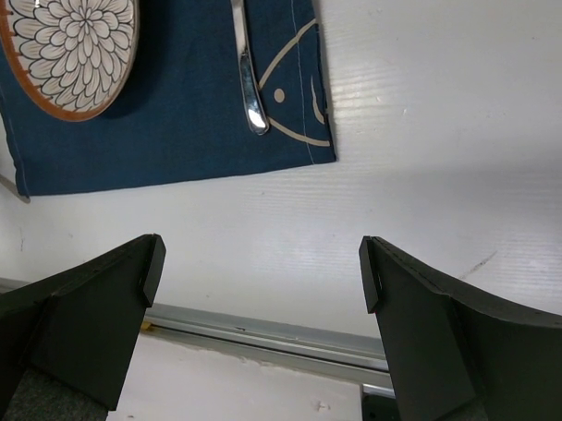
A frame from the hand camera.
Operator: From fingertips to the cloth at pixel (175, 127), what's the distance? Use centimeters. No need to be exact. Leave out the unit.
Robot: 25
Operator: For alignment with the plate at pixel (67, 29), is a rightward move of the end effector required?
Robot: No.
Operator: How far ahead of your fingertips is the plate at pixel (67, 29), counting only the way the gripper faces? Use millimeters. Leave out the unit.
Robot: 305
